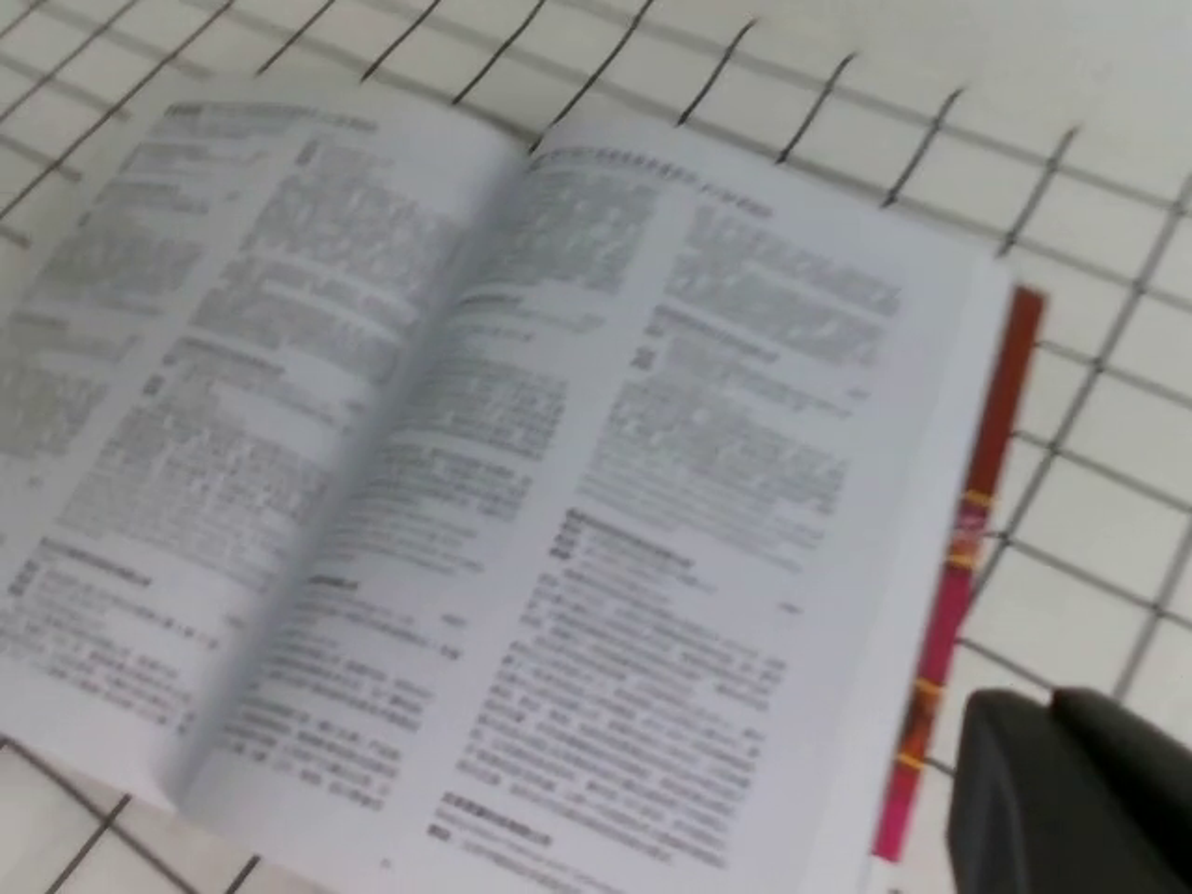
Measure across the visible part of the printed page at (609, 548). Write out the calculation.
Actual span ≈ 20.6 cm
Edge pixels: (376, 456), (911, 669)
Apparent span = √((911 - 376)² + (669 - 456)²) = 576 px
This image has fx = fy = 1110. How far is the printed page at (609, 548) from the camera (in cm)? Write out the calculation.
Depth = focal length · actual span / apparent span = 1110 · 20.6 / 576 = 39.7 cm
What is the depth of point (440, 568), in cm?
39.3
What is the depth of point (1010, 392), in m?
0.41
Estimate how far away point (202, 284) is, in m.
0.50
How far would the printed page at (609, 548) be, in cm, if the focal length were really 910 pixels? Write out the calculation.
Depth = focal length · actual span / apparent span = 910 · 20.6 / 576 = 32.5 cm
